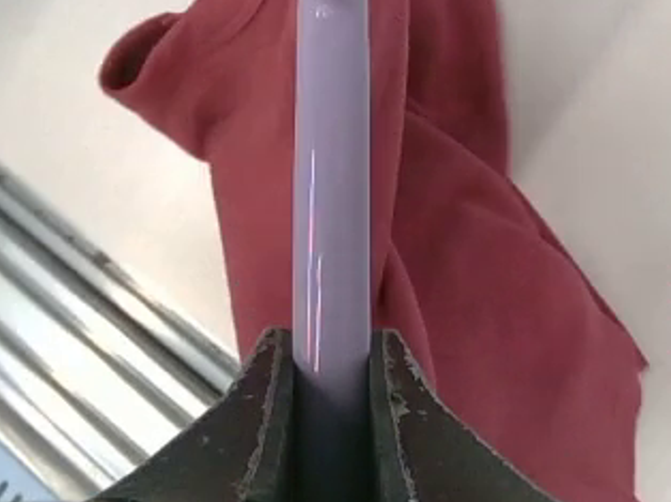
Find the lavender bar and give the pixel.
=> column 330, row 197
